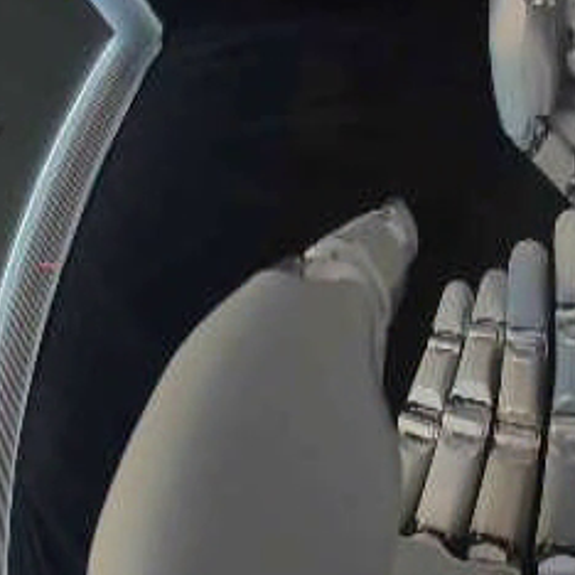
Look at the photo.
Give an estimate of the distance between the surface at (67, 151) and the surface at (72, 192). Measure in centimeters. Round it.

13 centimeters

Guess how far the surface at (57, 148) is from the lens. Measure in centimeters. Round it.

100 centimeters

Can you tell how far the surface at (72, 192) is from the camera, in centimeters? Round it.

102 centimeters

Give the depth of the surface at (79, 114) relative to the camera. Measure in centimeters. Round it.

107 centimeters

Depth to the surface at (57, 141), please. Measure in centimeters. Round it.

100 centimeters

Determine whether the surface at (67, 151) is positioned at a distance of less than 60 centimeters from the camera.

no

